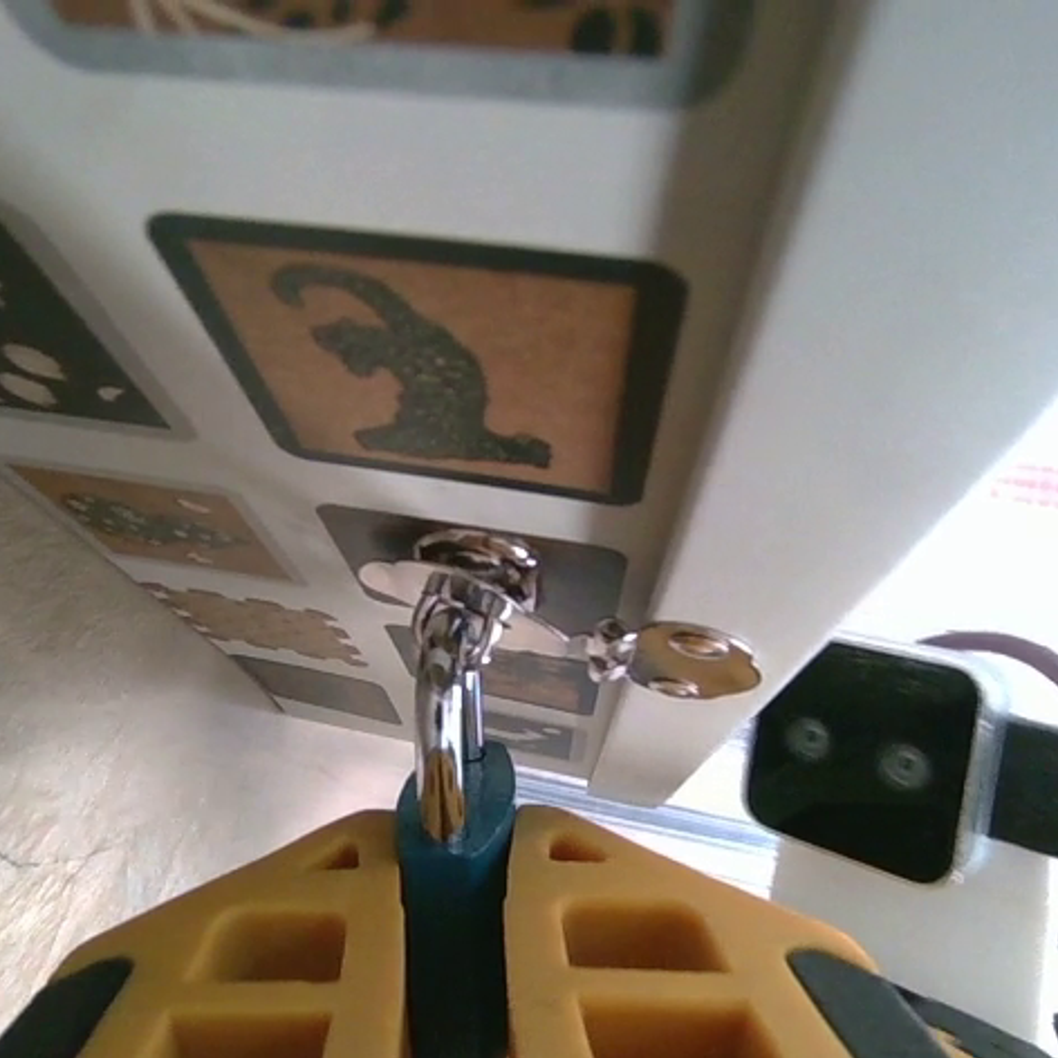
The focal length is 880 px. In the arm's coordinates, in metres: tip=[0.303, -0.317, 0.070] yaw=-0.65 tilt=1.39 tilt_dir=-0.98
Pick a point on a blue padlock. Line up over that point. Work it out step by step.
Blue padlock: pixel (458, 942)
Where the gripper would land: (4, 762)
Offset right in the image ≈ -0.013 m, after correcting for the viewing angle (in raw pixels, the point is right of the landing spot)
Offset up in the image ≈ 0.011 m, after correcting for the viewing angle (in raw pixels, the point is below the landing spot)
Image right, in the arm's axes = (cos(yaw), sin(yaw)) = (cos(-0.65), sin(-0.65)) = (0.796, -0.605)
Image up, in the arm's axes = (-sin(yaw), cos(yaw)) = (0.605, 0.796)
Move = offset right × image right + offset up × image up = -0.013 × (0.796, -0.605) + 0.011 × (0.605, 0.796) = (-0.004, 0.017) m
Goal = tip + move = (0.303, -0.317) + (-0.004, 0.017) = (0.299, -0.300) m
Length of the move = √((-0.004)² + 0.017²) = 0.017 m
Lined up to begin with (within 0.02 m)? 0.017 < 0.02, so yes
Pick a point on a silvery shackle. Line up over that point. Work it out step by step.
Silvery shackle: pixel (440, 718)
Where the gripper would land: (4, 762)
Offset right in the image ≈ 0.001 m
Offset up in the image ≈ 0.023 m
Image right, in the arm's axes = (cos(yaw), sin(yaw)) = (cos(-0.65), sin(-0.65)) = (0.796, -0.605)
Image up, in the arm's axes = (-sin(yaw), cos(yaw)) = (0.605, 0.796)
Move = offset right × image right + offset up × image up = 0.001 × (0.796, -0.605) + 0.023 × (0.605, 0.796) = (0.015, 0.018) m
Goal = tip + move = (0.303, -0.317) + (0.015, 0.018) = (0.318, -0.299) m
Length of the move = √(0.015² + 0.018²) = 0.023 m
Lined up to begin with (within 0.02 m)? 0.023 ≥ 0.02, so no
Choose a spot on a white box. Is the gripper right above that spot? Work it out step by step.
White box: pixel (790, 270)
Where the gripper would land: (4, 762)
Offset right in the image ≈ -0.001 m
Offset up in the image ≈ 0.069 m
Image right, in the arm's axes = (cos(yaw), sin(yaw)) = (cos(-0.65), sin(-0.65)) = (0.796, -0.605)
Image up, in the arm's axes = (-sin(yaw), cos(yaw)) = (0.605, 0.796)
Move = offset right × image right + offset up × image up = -0.001 × (0.796, -0.605) + 0.069 × (0.605, 0.796) = (0.041, 0.056) m
Goal = tip + move = (0.303, -0.317) + (0.041, 0.056) = (0.344, -0.261) m
Length of the move = √(0.041² + 0.056²) = 0.069 m
Lined up (within 0.02 m)? 0.069 ≥ 0.02, so no
